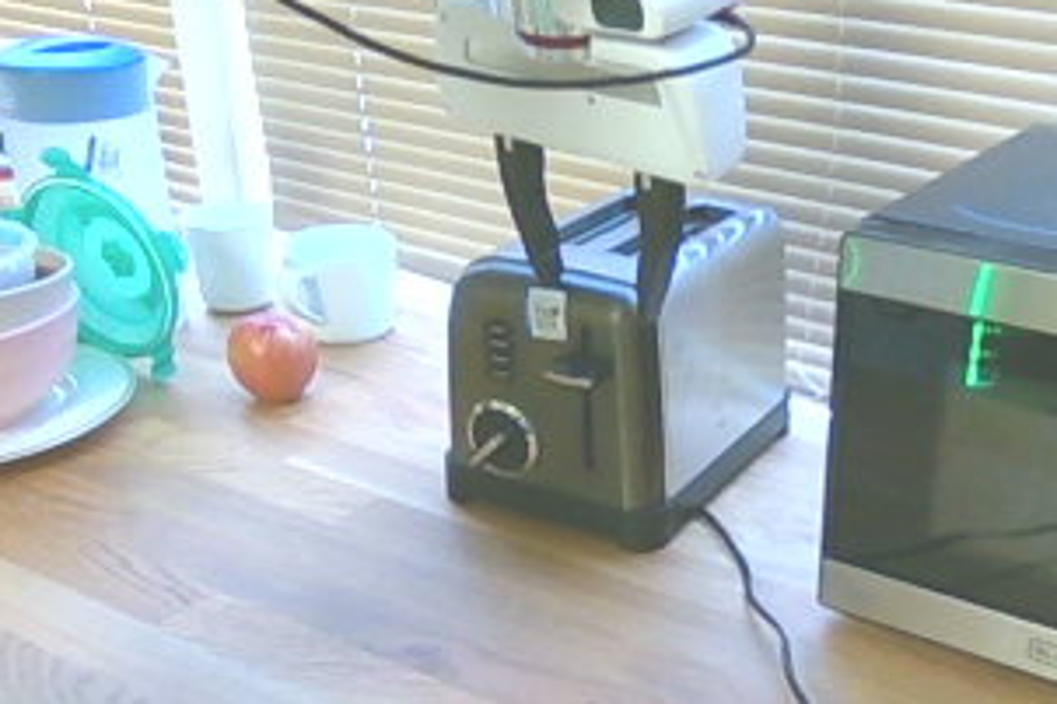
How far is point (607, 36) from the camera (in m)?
0.693
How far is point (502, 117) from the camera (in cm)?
78.4
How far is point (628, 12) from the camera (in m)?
0.671
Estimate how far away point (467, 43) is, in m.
0.774
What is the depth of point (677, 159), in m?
0.721
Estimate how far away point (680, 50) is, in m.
0.676
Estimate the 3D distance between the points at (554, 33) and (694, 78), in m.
0.085
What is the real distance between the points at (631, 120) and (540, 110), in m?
0.065
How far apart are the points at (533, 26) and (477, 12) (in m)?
0.052
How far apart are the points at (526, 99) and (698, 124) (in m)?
0.121
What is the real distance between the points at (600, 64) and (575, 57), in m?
0.017
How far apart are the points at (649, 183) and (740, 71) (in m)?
0.081
